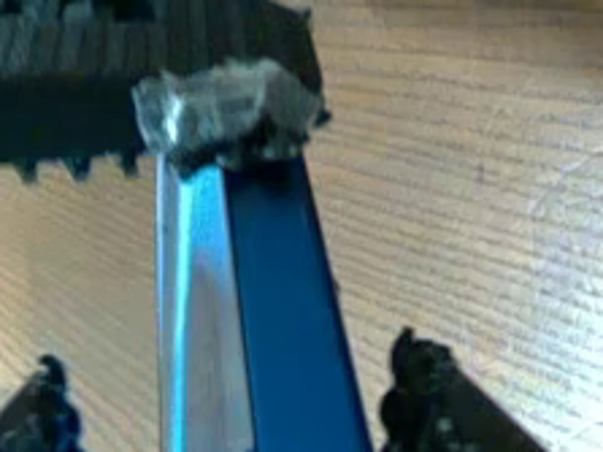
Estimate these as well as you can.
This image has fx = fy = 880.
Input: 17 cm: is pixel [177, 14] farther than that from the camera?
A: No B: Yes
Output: A
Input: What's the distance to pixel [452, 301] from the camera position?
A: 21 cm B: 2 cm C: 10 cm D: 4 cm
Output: A
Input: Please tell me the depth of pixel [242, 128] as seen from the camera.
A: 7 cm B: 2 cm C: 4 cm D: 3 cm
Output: A
